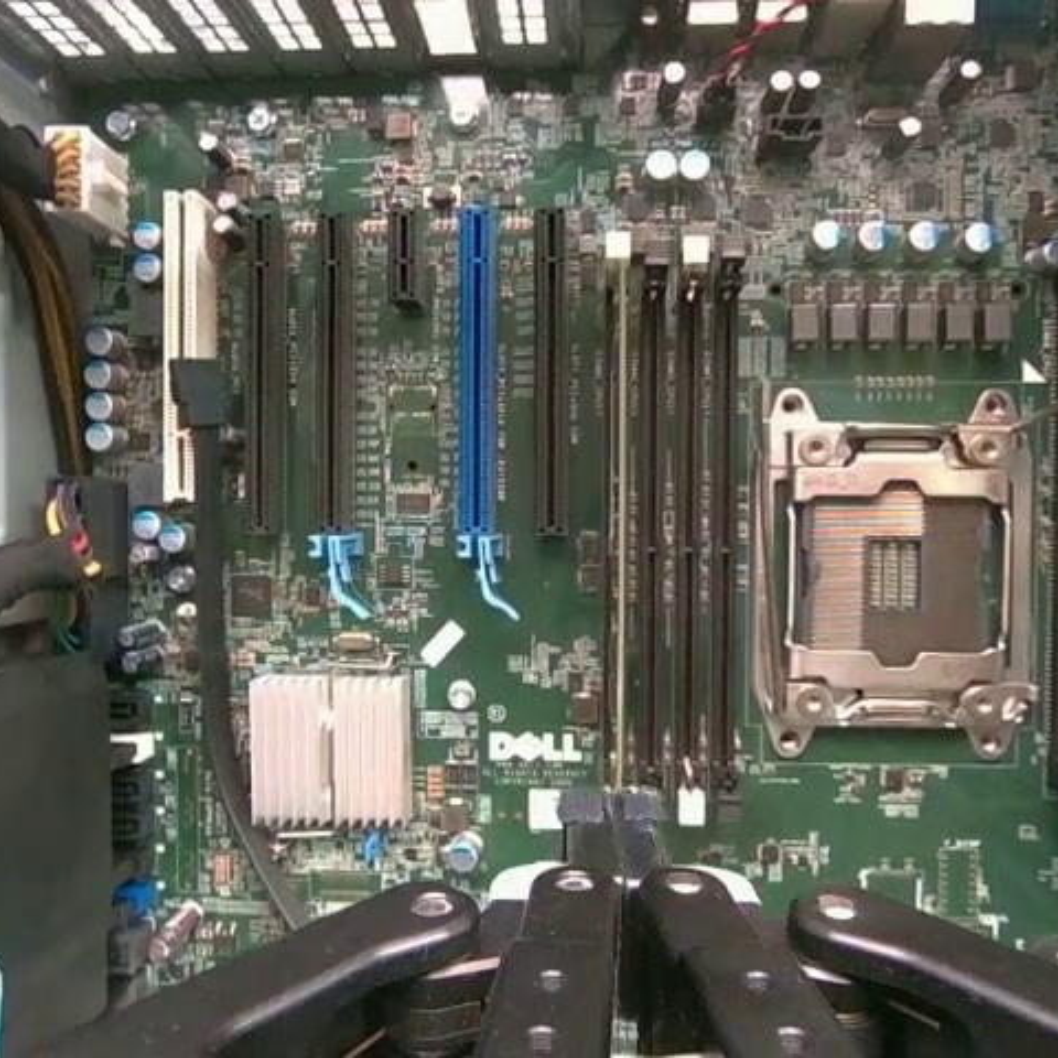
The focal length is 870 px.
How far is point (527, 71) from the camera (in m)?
0.25
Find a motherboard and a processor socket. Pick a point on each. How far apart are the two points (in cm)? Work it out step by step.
Motherboard: pixel (646, 474), depth ≈ 24.4 cm
Processor socket: pixel (891, 549), depth ≈ 24.1 cm
Difference in the image plane ≈ 7.1 cm
Depth difference = 24.4 - 24.1 = 0.3 cm
Total distance = sqrt(difference in the image plane^2 + depth difference^2) = sqrt(7.1^2 + 0.3^2) = 7.1 cm
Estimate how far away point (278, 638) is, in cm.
25.3
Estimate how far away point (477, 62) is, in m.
0.24
